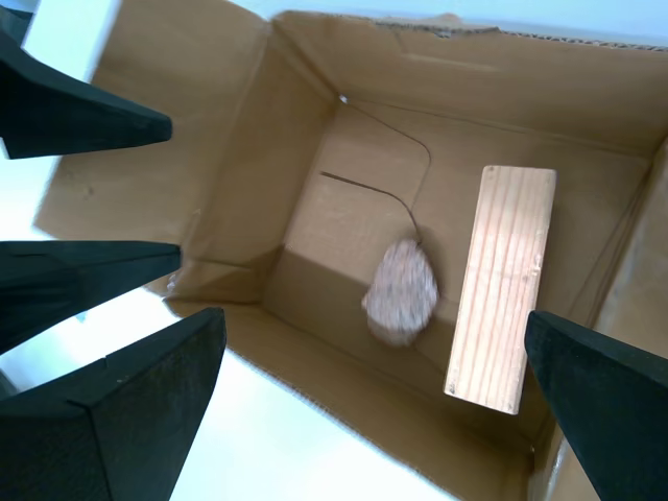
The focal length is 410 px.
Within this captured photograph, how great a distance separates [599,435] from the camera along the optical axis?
0.080 metres

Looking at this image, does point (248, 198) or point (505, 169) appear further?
point (248, 198)

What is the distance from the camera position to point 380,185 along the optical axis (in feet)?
1.041

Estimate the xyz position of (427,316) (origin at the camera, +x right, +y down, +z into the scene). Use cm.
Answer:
(5.7, 4.2, 27.0)

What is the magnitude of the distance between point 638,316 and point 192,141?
0.789 ft

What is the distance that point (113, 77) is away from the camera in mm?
214

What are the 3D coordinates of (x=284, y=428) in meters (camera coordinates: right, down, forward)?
(-0.046, 0.142, 0.330)

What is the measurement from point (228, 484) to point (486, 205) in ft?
1.028

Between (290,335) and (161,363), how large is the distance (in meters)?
0.238

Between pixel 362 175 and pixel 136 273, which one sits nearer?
pixel 136 273

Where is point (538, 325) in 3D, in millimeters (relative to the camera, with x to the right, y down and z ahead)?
(49, 18, 100)

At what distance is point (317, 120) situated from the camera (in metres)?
0.334

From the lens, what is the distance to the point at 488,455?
0.738 ft

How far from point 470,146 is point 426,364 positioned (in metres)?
0.158

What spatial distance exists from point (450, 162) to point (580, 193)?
0.088 metres

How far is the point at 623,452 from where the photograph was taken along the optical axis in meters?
0.074

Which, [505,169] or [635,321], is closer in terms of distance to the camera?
[635,321]

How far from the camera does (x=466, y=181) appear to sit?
0.950ft

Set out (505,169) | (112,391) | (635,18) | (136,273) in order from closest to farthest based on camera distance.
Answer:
(112,391) → (136,273) → (505,169) → (635,18)

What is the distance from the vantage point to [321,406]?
20.7cm

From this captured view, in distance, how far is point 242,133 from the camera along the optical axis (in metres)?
0.270

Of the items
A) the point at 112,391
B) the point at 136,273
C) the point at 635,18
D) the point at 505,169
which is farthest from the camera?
the point at 635,18

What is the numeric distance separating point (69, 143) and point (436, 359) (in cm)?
24.1
